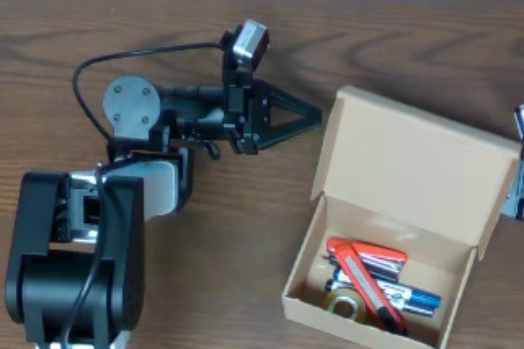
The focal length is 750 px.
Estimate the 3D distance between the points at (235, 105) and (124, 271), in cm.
30.0
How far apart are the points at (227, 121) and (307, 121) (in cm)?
9.2
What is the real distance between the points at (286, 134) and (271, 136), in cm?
2.1
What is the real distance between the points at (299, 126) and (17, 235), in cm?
33.4
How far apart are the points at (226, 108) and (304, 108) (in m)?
0.091
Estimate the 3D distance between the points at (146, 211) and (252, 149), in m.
0.170
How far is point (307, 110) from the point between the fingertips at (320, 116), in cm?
1.7
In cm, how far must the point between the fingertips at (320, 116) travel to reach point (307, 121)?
1.7
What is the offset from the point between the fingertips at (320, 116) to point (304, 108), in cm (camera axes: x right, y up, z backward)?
-1.8, 0.7, 0.7
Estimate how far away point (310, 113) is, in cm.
81.2
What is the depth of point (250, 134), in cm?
79.2
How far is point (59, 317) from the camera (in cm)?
58.1
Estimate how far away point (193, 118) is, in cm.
79.3
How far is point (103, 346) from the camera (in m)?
0.588
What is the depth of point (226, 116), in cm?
76.7
